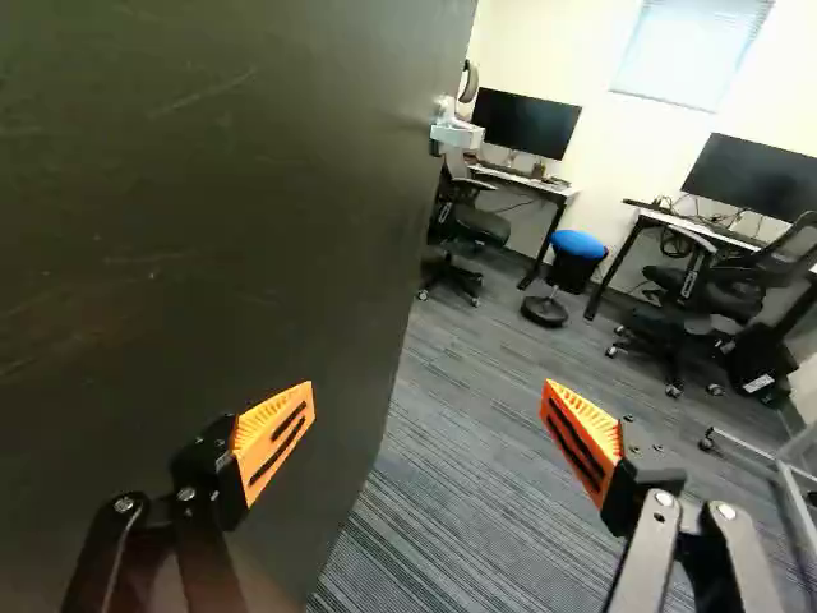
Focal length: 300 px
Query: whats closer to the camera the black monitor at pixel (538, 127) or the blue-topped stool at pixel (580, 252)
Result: The blue-topped stool
